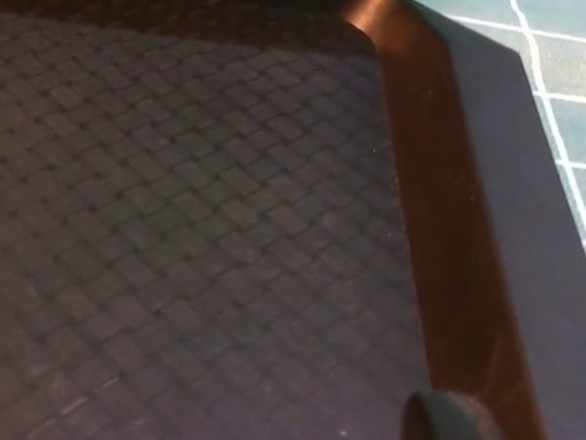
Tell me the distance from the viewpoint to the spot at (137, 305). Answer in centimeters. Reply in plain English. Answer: In camera coordinates, the spot at (137, 305) has a depth of 28 centimeters.
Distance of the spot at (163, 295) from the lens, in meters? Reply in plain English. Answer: From where the picture was taken, the spot at (163, 295) is about 0.28 meters away.
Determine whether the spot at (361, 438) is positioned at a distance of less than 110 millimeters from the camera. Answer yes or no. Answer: no
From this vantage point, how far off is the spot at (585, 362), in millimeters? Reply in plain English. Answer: The distance from the camera to the spot at (585, 362) is 256 millimeters.
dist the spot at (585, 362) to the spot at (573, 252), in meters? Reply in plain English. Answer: The straight-line distance between the spot at (585, 362) and the spot at (573, 252) is 0.04 meters.
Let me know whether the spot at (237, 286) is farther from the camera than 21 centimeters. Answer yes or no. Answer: yes
